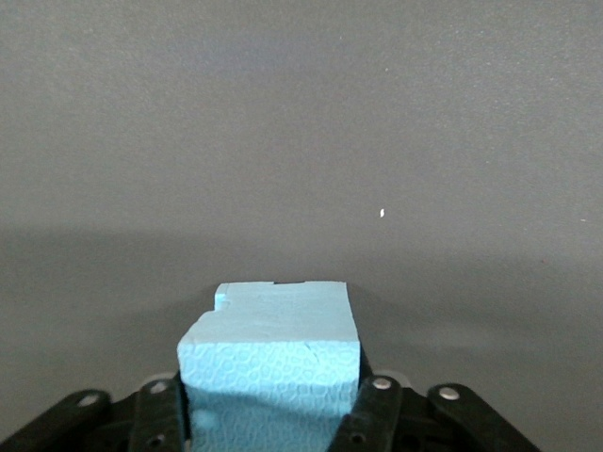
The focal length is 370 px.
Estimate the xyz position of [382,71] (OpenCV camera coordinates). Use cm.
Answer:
(3.4, -6.9, 15.8)

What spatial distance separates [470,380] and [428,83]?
14.5cm

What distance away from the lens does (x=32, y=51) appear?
0.512 ft

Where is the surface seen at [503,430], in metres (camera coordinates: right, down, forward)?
(0.050, 0.051, 0.091)

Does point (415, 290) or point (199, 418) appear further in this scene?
point (415, 290)

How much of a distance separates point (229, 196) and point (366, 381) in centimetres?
9.8

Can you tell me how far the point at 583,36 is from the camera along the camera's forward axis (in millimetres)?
157

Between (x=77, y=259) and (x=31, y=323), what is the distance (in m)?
0.041

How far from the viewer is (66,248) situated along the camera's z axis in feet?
0.557

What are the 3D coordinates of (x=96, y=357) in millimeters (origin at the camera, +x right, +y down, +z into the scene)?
(-103, 63, 179)

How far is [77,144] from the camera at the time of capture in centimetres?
15.9

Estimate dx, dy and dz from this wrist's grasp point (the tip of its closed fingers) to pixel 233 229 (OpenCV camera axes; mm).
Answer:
(-22, -63, 2)

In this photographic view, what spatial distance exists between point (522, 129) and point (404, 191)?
0.196 ft

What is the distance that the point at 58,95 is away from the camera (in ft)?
0.520

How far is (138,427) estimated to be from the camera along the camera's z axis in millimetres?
90

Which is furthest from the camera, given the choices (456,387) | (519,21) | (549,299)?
(549,299)

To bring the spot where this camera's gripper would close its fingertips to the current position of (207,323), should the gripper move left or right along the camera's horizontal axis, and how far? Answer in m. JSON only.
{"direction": "left", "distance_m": 0.022}

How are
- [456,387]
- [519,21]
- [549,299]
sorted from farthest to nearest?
[549,299] > [519,21] > [456,387]

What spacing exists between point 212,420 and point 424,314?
109 mm

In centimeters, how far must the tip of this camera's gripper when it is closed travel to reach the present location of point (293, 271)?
4.4

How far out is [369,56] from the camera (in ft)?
0.514

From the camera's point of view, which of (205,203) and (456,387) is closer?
(456,387)

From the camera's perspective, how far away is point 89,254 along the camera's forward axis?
17.0 cm

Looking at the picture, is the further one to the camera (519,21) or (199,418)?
(519,21)

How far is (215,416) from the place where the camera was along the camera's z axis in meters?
0.113

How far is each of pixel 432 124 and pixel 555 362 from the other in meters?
0.134
